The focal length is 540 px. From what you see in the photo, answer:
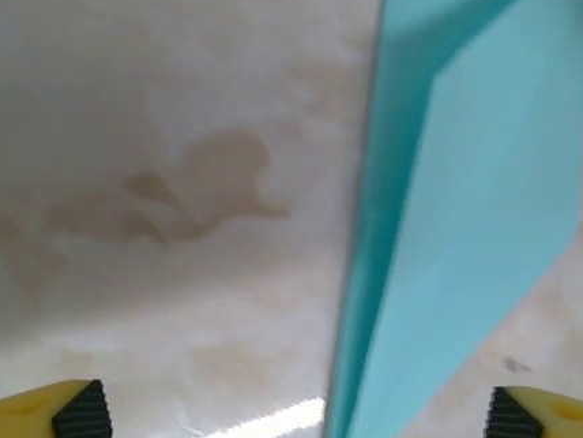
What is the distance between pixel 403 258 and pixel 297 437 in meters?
0.06

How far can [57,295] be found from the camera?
0.13m

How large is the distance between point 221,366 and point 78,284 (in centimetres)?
4.5

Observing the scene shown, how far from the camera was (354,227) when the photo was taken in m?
0.16

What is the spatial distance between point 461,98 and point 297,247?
7.0cm

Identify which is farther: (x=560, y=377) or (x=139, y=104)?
(x=560, y=377)

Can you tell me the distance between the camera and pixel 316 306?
16.0 centimetres

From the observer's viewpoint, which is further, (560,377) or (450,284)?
(560,377)

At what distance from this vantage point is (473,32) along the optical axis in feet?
0.58

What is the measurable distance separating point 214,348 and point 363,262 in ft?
0.17

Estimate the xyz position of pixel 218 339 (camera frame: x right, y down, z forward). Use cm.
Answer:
(-2.0, 3.3, 14.9)

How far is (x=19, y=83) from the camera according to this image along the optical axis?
126 millimetres

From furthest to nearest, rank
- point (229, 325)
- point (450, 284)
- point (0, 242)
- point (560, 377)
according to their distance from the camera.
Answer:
point (560, 377) → point (450, 284) → point (229, 325) → point (0, 242)

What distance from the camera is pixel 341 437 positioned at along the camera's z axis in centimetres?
16.4

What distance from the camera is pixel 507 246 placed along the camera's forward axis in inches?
7.42

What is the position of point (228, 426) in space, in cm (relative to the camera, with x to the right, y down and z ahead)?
(-1.8, 5.8, 15.1)

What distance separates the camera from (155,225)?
14.1 cm

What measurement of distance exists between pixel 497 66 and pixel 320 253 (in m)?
0.09

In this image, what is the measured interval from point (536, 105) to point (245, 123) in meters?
0.11

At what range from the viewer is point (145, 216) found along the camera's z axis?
13.9 cm

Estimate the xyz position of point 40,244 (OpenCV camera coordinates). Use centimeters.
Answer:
(-6.1, 0.6, 13.0)

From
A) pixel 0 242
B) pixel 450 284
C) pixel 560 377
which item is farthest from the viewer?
pixel 560 377

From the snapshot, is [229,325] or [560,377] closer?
[229,325]
